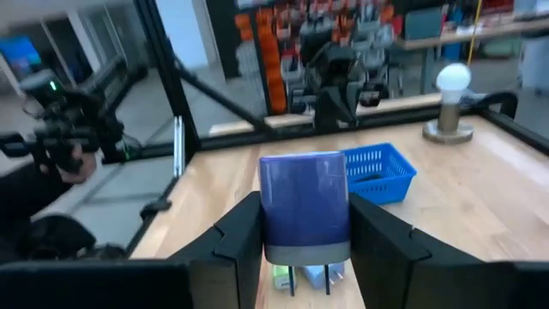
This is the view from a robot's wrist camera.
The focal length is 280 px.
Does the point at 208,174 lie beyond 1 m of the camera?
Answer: no
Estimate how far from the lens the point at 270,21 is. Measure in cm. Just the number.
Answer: 221.7
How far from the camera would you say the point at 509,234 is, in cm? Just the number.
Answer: 36.1
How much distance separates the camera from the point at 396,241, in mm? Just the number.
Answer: 65
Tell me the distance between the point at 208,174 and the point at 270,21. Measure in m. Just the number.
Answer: 1.936
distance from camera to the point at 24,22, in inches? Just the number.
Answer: 158.4
